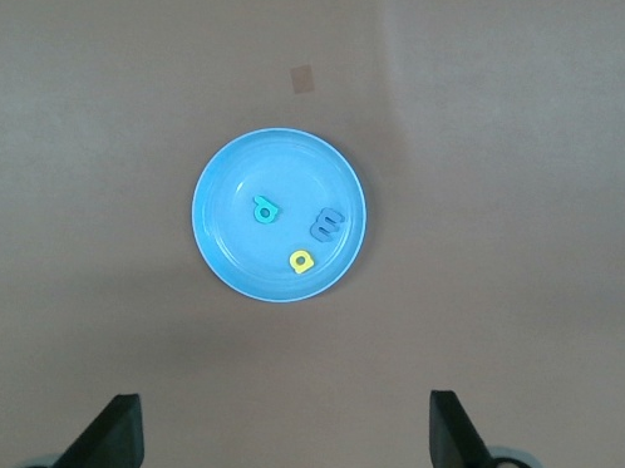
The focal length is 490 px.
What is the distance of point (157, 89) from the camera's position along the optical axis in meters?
0.56

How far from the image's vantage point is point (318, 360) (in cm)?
59.5

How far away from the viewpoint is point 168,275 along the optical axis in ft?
1.94

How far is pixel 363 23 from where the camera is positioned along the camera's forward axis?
1.761 feet

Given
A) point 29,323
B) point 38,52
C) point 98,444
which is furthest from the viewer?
point 29,323

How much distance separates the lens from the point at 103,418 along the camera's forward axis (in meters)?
0.14

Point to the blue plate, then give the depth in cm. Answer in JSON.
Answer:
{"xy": [229, 250], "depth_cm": 57.3}

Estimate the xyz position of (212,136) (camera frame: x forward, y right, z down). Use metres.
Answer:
(0.564, -0.116, -0.114)

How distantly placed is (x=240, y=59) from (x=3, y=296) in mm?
413

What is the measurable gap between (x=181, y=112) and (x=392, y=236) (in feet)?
0.94

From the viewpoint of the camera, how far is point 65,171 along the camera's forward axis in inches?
22.81

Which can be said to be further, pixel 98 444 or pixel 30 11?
pixel 30 11

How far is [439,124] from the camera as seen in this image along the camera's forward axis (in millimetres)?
548

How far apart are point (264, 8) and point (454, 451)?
1.733 ft

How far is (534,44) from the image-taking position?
0.53 metres

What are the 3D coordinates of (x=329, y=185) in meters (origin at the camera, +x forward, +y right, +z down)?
(0.558, 0.020, -0.057)

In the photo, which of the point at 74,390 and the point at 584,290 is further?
the point at 74,390

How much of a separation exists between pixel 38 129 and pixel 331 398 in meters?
0.48
